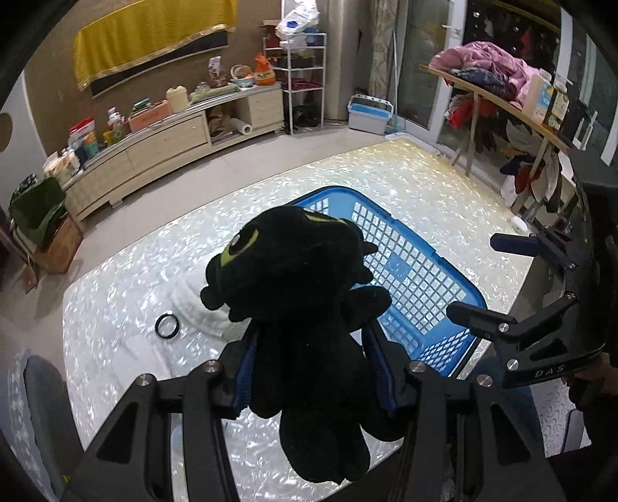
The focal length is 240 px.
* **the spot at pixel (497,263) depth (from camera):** 40.8 cm
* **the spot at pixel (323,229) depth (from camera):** 9.8 cm
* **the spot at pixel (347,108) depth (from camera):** 166.1 cm
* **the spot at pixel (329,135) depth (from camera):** 166.6 cm
